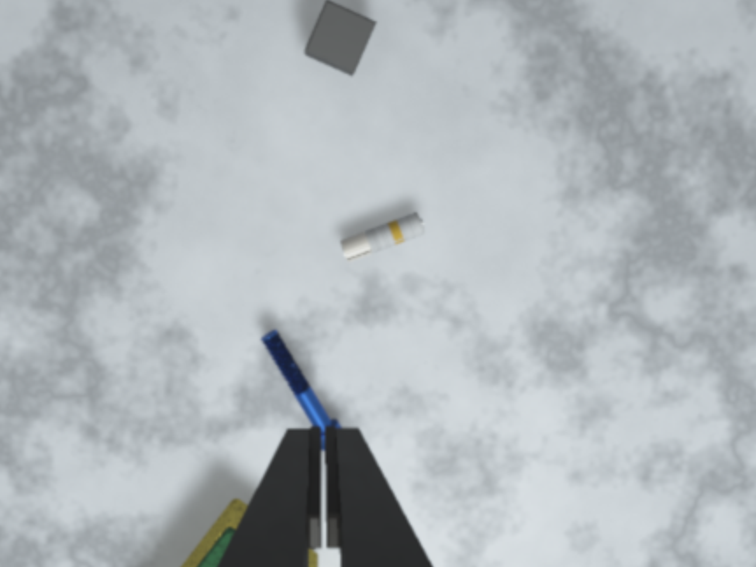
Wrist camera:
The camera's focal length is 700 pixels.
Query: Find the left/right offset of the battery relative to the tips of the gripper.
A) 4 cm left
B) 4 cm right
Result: B)
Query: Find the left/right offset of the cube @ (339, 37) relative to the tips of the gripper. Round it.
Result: 1 cm right
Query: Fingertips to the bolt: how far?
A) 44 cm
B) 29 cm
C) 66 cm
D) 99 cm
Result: B)
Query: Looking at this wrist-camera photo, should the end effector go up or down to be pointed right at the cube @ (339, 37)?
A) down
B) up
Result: B)
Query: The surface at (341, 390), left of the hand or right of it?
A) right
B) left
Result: A)
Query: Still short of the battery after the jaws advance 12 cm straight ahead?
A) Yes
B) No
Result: A)
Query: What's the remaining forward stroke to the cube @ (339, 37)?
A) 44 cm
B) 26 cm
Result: B)
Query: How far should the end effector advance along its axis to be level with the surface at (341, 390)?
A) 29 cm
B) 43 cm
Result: A)
